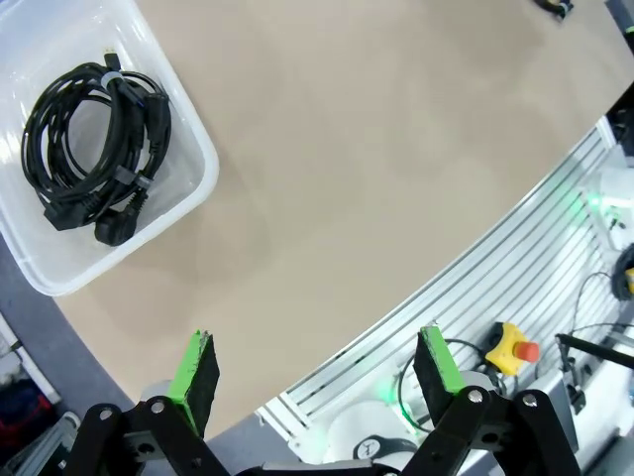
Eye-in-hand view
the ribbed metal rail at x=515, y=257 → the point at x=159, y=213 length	63.5 cm.
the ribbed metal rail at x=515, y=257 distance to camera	64.1 cm.
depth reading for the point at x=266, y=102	38.9 cm.
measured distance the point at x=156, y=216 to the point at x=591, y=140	93.9 cm.
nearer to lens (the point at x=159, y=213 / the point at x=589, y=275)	The point at x=159, y=213.
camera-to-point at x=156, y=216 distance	37.2 cm.
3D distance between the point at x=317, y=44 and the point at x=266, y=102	10.1 cm.
